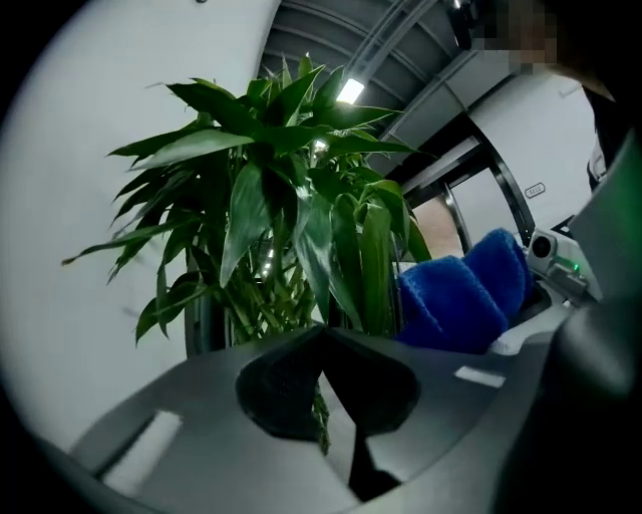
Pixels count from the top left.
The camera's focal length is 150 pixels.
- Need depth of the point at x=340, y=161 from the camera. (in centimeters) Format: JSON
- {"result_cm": 37.3}
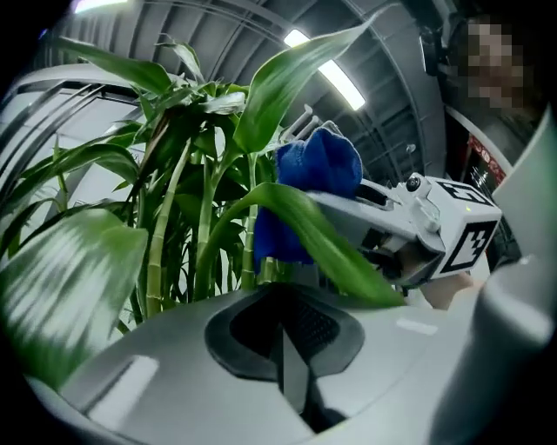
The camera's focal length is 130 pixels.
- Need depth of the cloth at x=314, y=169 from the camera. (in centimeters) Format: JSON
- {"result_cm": 9.5}
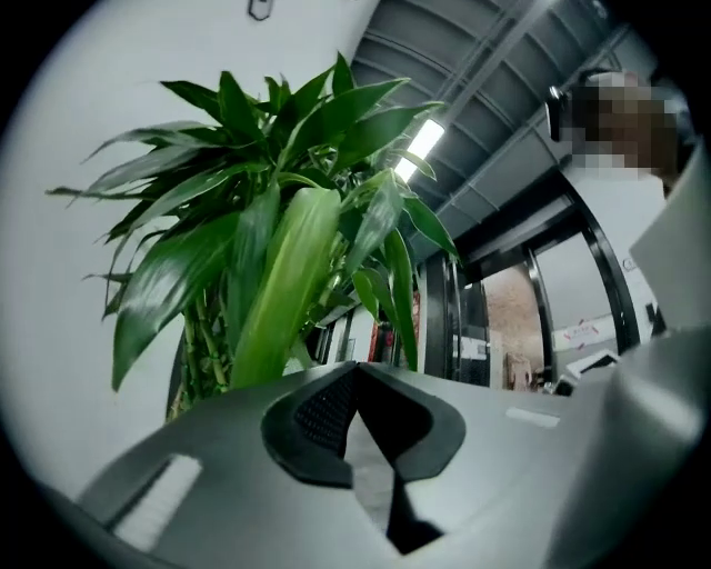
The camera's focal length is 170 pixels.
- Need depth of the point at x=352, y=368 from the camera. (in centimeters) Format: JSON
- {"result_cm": 9.6}
